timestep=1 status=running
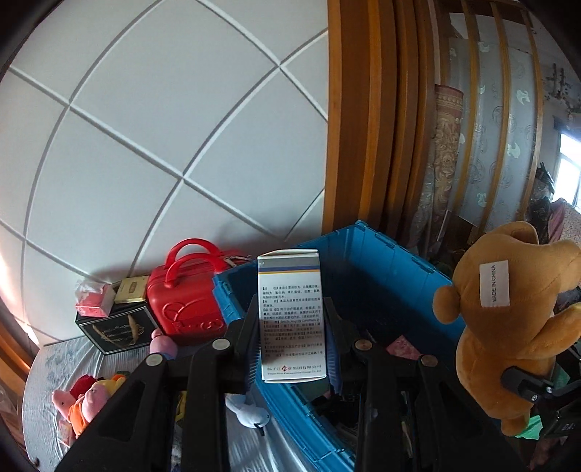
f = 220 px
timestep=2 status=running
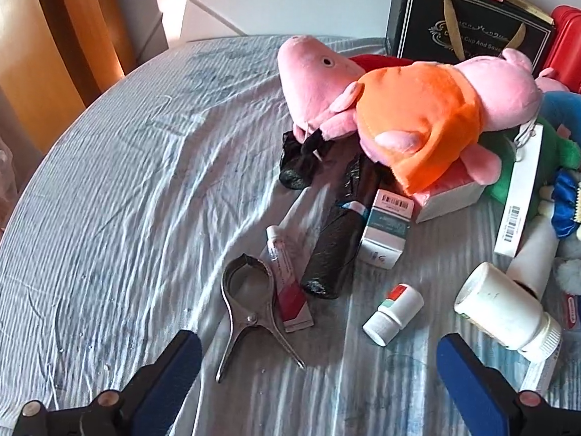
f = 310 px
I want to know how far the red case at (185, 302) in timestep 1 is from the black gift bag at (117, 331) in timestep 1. 0.286m
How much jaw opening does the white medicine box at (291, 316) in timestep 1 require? 0.031m
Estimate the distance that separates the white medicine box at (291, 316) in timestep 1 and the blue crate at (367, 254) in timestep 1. 0.529m
